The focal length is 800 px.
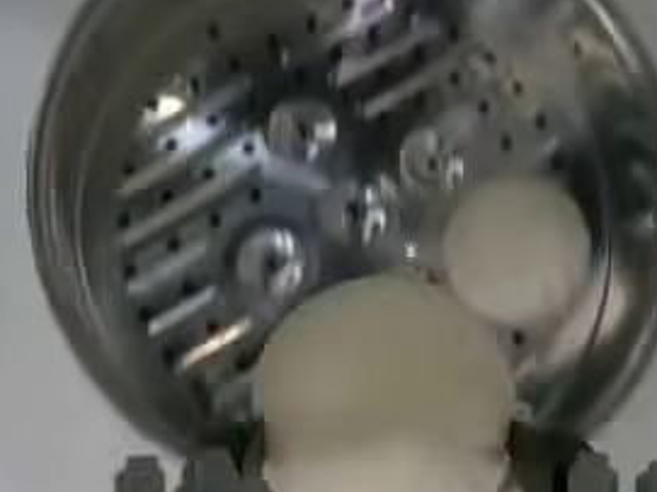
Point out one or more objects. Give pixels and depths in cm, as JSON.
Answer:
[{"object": "steamer", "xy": [124, 93], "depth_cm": 41.5}]

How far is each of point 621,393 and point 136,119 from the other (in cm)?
27.3

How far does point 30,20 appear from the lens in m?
0.592

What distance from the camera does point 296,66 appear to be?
0.432m

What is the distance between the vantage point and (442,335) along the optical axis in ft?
0.778

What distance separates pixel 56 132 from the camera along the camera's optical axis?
0.347 metres

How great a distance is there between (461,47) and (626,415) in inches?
11.55

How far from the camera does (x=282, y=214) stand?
414 mm

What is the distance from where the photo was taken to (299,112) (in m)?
0.426

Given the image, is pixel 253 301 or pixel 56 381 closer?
pixel 253 301

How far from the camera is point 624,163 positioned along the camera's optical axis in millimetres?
403

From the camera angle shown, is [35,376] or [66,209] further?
[35,376]

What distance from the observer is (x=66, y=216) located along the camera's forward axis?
36.0 cm

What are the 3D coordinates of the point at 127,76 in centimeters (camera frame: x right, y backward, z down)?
(-10.4, -41.4, -8.8)

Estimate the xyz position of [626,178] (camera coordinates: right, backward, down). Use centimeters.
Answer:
(15.3, -40.2, -3.5)

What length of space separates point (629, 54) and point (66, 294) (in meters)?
0.282

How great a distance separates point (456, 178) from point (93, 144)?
0.190m

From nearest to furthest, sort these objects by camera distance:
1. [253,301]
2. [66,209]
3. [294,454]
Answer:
[294,454] < [66,209] < [253,301]
